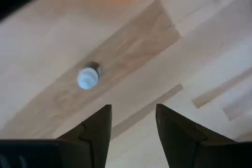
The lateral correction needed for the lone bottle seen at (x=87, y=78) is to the left.
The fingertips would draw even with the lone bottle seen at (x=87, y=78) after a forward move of 3.4 cm.
